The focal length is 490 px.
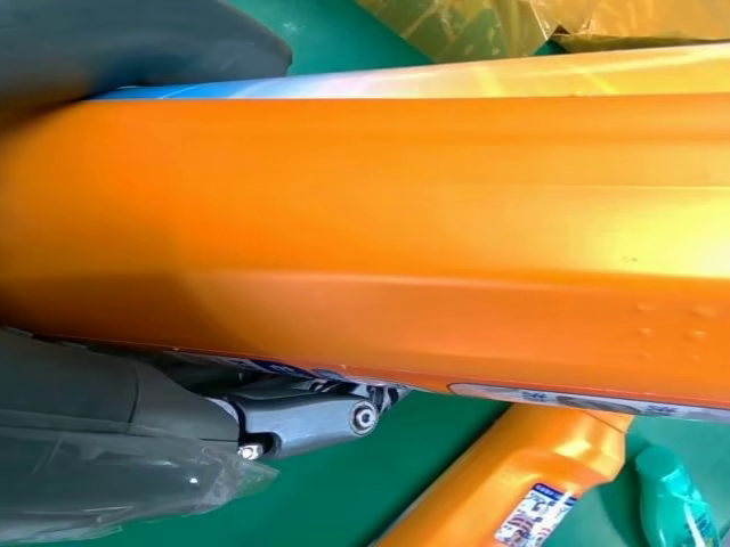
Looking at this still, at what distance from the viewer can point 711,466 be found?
0.357 metres

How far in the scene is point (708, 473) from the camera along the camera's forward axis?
0.358 meters

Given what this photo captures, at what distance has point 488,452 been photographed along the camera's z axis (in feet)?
0.775

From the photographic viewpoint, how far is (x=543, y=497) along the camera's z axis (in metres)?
0.241

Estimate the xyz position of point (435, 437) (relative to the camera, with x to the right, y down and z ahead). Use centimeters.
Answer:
(3.5, 8.4, 25.5)

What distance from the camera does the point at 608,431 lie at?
0.243 m

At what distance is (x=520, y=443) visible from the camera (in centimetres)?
23.4

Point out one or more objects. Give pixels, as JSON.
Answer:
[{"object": "bottle", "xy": [404, 227]}]

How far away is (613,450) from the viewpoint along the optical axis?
0.804ft

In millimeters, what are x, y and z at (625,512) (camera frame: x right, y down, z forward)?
(169, 156, 333)

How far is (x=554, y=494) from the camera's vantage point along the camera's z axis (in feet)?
0.796
